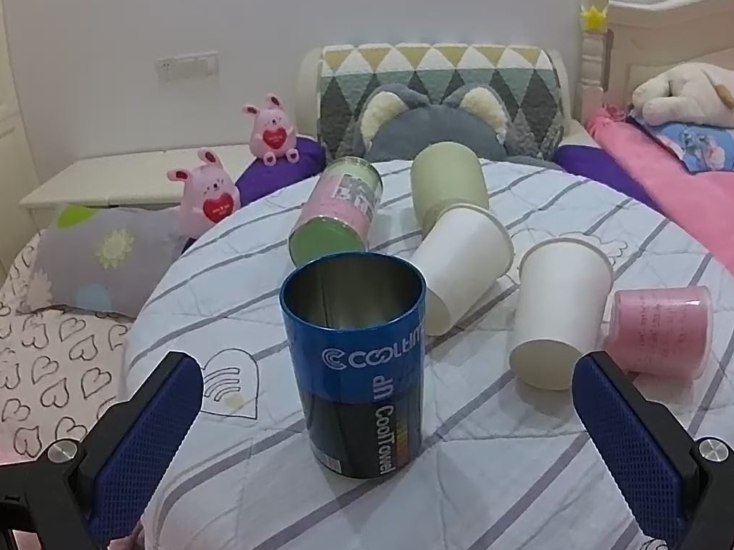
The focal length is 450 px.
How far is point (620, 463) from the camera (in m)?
0.078
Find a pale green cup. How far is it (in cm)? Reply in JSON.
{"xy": [444, 172], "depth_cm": 42.5}
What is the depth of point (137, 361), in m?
0.301
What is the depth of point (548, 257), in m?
0.297
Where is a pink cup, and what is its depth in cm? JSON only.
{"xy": [658, 330], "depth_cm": 24.2}
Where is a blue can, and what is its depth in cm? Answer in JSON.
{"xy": [351, 311], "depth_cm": 23.4}
